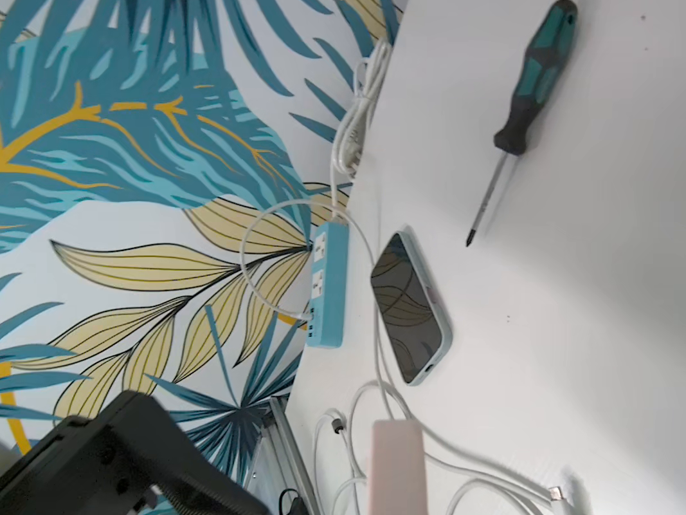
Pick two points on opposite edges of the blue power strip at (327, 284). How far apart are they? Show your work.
Physical size: about 15.8 cm
Opposite edges: (324, 347), (332, 221)
Apparent size = sqrt((332 - 324)^2 + (347 - 221)^2) = 126 px
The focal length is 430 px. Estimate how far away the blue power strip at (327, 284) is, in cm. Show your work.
Distance = focal length * physical size / apparent size = 430 * 15.8 / 126 = 53.9 cm
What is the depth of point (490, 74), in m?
0.391
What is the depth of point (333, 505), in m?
0.493
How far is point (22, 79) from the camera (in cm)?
47.2
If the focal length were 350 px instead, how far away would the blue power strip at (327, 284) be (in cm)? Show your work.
Distance = focal length * physical size / apparent size = 350 * 15.8 / 126 = 43.9 cm
